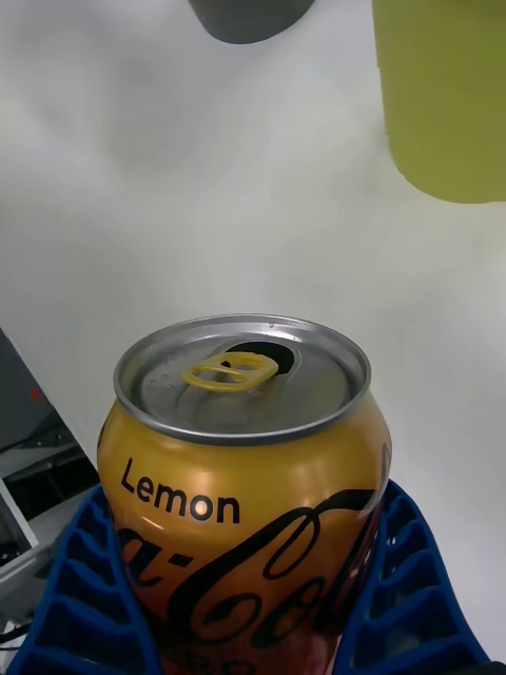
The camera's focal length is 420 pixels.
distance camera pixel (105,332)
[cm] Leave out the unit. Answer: 47.0
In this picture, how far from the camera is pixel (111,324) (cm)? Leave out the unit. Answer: 47.1
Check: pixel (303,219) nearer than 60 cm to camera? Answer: yes
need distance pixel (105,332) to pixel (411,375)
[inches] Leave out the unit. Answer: 12.8
